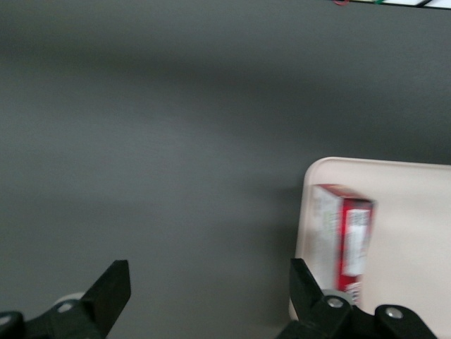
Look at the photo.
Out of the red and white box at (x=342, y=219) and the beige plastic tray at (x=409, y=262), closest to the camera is the red and white box.
